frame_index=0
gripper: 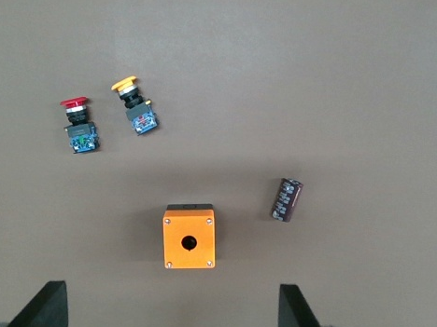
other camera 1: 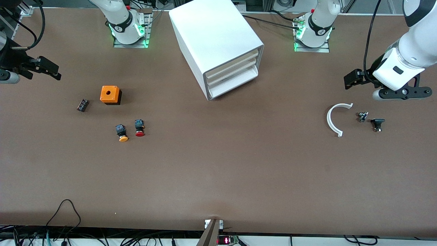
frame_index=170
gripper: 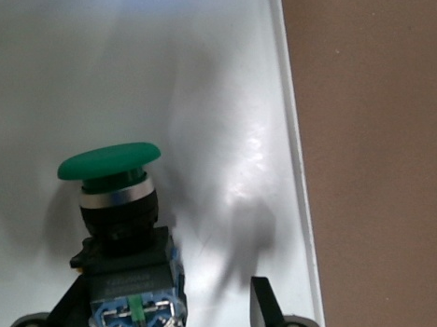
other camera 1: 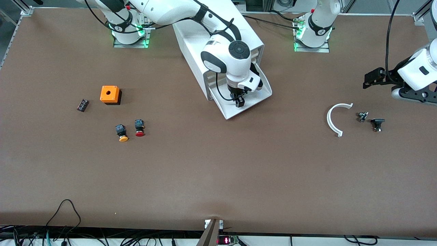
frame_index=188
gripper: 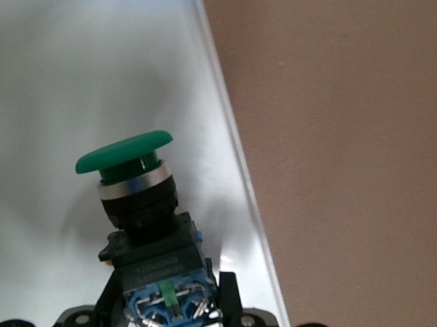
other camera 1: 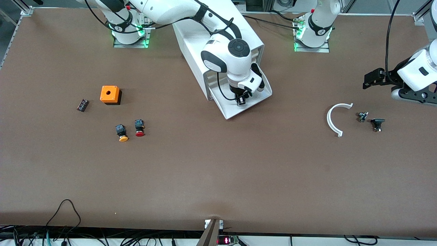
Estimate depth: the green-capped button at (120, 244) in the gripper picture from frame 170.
Approx. 13.6 centimetres.
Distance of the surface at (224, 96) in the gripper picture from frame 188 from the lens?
Approx. 25.1 centimetres.
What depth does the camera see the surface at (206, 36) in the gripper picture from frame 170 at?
Approx. 15.6 centimetres.
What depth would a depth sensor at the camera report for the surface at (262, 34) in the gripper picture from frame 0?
Approx. 52.3 centimetres.
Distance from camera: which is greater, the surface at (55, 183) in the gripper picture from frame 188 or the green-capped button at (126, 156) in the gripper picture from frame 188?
The surface at (55, 183) in the gripper picture from frame 188.
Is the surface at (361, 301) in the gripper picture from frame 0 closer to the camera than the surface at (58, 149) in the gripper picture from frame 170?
No.
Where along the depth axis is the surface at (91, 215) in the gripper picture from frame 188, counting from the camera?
Approx. 17.5 centimetres.
